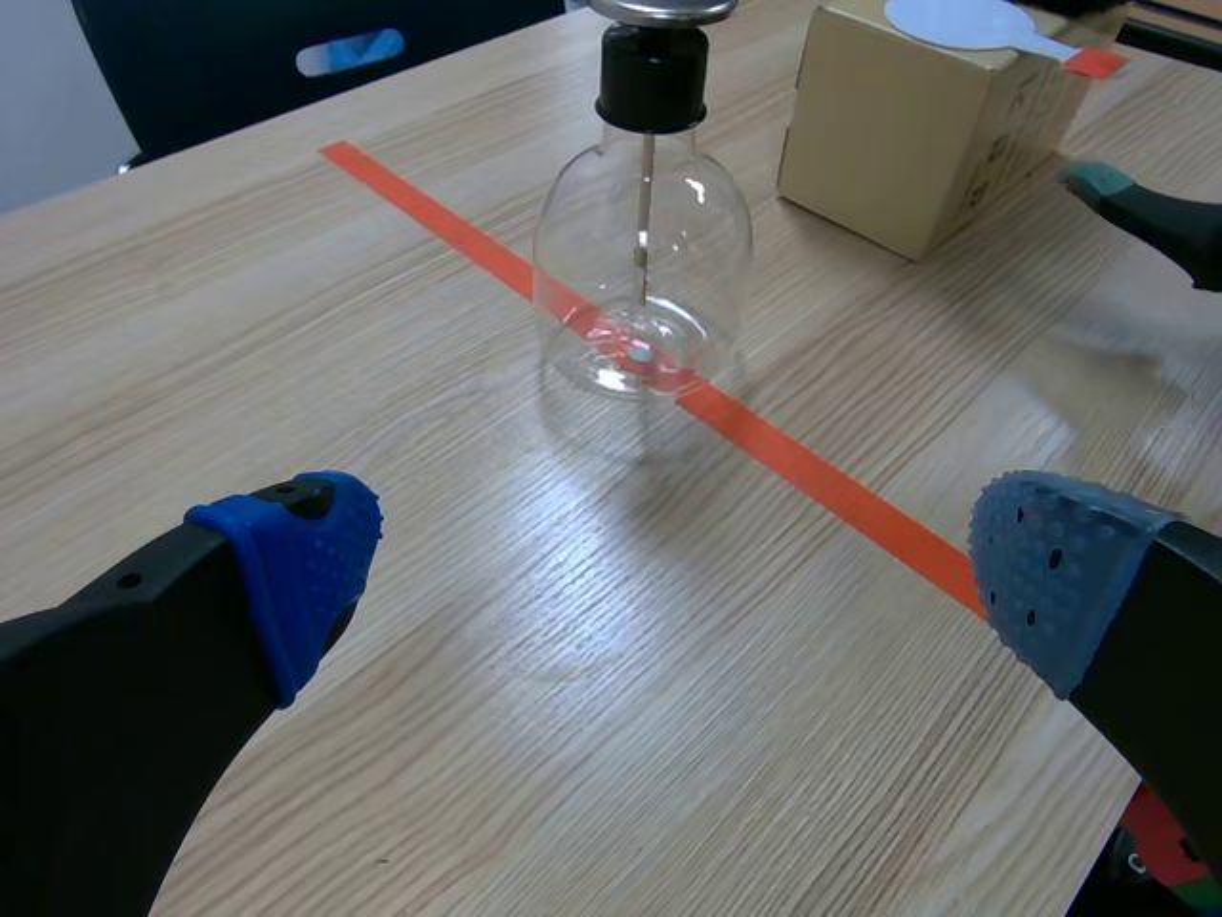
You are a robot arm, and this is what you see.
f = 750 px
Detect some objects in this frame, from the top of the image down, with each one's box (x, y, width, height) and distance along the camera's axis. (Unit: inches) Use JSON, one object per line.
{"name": "cardboard box", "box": [779, 0, 349, 260], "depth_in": 14.6}
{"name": "black chair", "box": [74, 0, 489, 160], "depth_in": 24.8}
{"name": "clear glass bottle", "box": [535, 0, 217, 397], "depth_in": 10.9}

